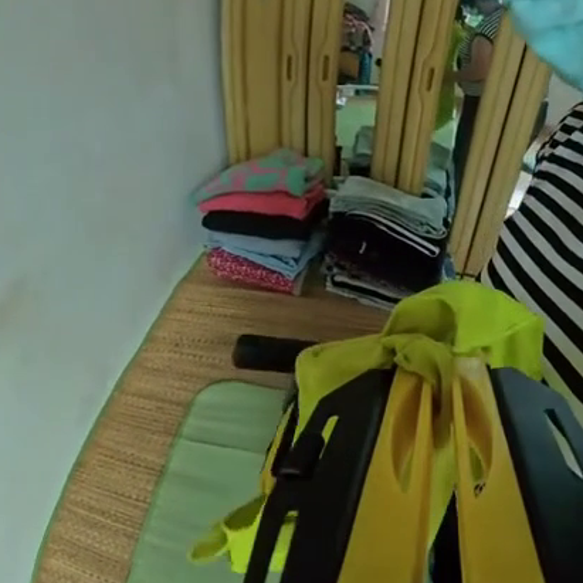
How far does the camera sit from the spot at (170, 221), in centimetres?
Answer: It's about 153.5 cm away.
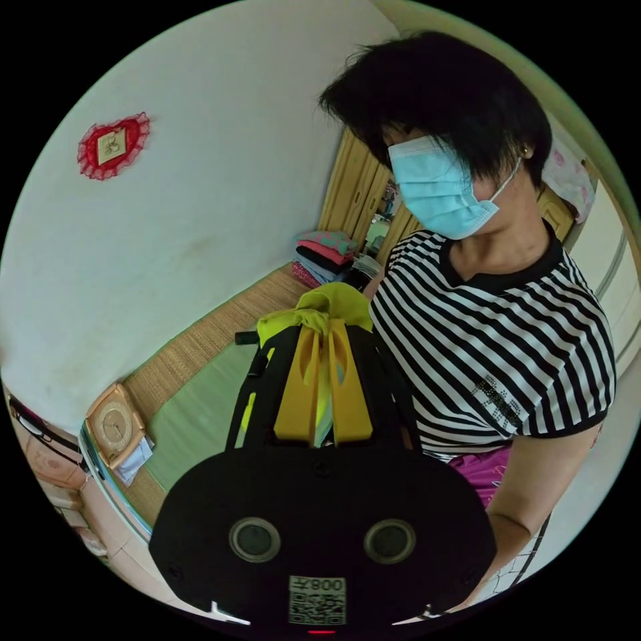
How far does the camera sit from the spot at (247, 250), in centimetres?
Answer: It's about 115.4 cm away.
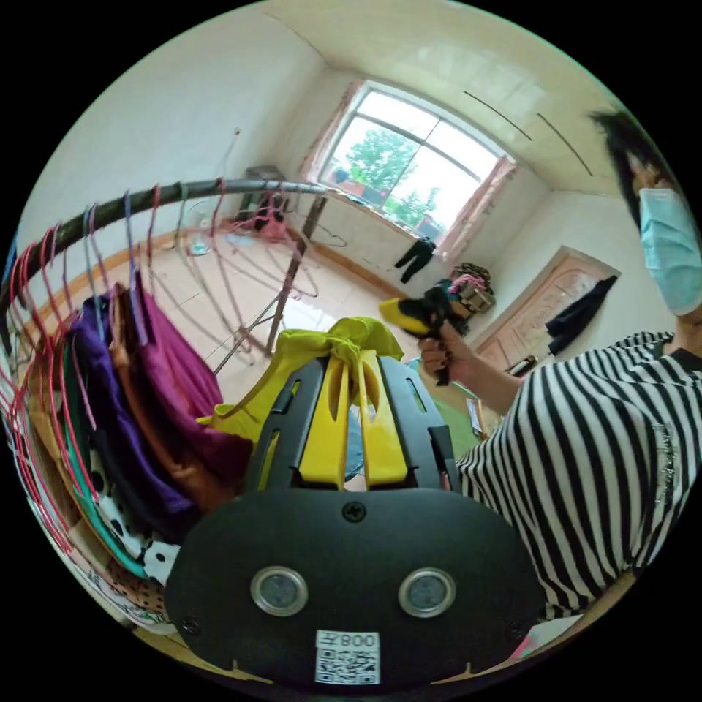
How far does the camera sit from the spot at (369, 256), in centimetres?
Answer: It's about 330.3 cm away.
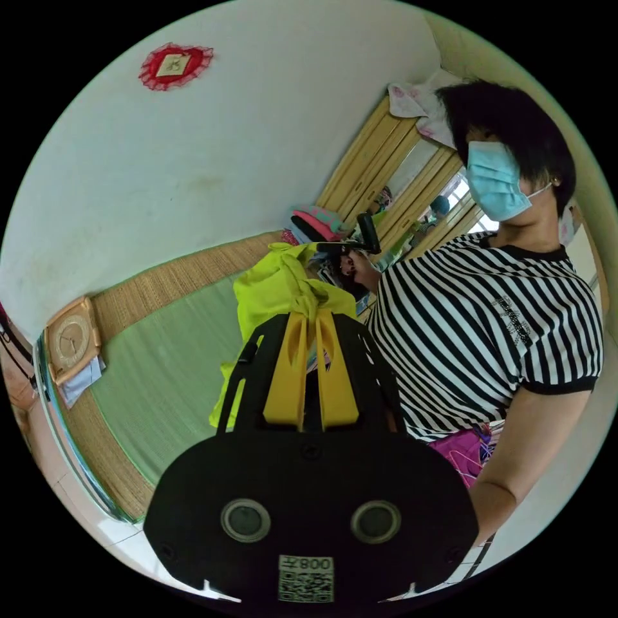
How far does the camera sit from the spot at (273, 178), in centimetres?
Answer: It's about 103.2 cm away.
